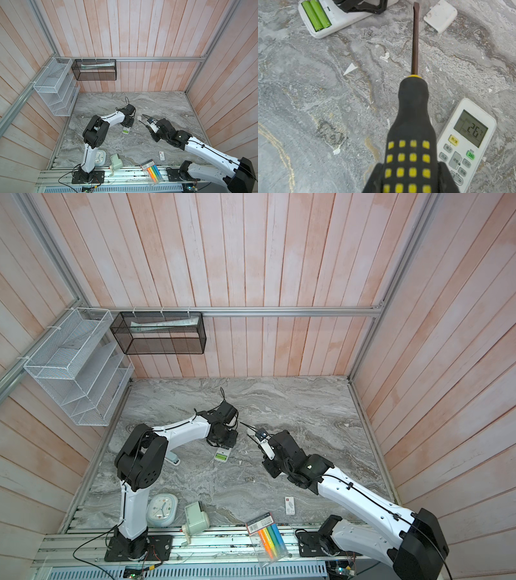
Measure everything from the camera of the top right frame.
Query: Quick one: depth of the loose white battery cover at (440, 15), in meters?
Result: 0.26 m.
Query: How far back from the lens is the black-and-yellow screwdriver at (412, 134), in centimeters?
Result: 8 cm.
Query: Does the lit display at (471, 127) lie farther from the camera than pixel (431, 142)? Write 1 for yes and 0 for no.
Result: 1
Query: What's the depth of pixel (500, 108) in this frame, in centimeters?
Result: 25 cm.
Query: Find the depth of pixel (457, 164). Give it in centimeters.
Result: 22 cm.
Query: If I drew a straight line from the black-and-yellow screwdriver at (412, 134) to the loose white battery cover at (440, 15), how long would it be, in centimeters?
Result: 23 cm.
